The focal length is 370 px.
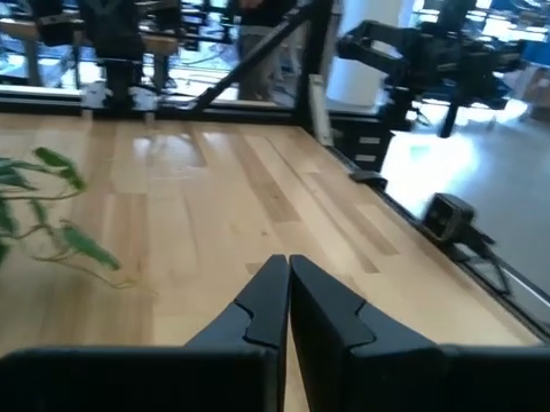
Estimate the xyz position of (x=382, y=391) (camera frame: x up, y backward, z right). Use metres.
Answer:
(-0.023, -0.047, 0.013)

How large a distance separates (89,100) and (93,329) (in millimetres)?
547

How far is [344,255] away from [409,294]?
77 millimetres

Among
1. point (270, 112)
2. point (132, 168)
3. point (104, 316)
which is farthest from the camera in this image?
point (270, 112)

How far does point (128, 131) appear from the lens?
64.8 centimetres

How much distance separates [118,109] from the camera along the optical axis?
27.39 inches

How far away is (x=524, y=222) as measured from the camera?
97.25 inches

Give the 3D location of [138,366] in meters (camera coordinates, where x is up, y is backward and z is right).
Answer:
(-0.015, -0.034, -0.013)

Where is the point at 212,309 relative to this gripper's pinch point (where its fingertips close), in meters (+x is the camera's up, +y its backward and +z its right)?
(-0.067, -0.201, -0.058)

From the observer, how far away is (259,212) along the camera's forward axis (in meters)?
0.469

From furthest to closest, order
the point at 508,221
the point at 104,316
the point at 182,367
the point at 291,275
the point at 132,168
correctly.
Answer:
1. the point at 508,221
2. the point at 132,168
3. the point at 104,316
4. the point at 291,275
5. the point at 182,367

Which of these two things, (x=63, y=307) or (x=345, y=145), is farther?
(x=345, y=145)

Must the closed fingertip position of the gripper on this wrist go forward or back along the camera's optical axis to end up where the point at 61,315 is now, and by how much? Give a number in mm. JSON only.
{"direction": "forward", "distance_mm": 167}

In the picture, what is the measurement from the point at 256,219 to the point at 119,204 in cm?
16.4

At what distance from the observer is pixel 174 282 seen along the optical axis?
33.3 cm

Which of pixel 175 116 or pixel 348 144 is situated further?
pixel 348 144

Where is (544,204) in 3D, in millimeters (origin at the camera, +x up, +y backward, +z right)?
(12, -2768, 1949)

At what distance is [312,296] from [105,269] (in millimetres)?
303

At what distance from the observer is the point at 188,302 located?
0.312 m

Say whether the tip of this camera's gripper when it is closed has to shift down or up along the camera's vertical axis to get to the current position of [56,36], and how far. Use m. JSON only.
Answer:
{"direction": "up", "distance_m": 0.247}

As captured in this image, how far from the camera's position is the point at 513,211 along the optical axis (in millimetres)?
2603

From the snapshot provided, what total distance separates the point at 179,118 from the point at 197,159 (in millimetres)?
200

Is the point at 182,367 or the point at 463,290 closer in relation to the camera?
the point at 182,367

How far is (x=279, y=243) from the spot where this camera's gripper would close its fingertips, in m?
0.307

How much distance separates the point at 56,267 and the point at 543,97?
5530 mm

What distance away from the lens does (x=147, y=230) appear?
0.395 m

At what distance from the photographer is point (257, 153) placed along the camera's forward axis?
0.648 meters
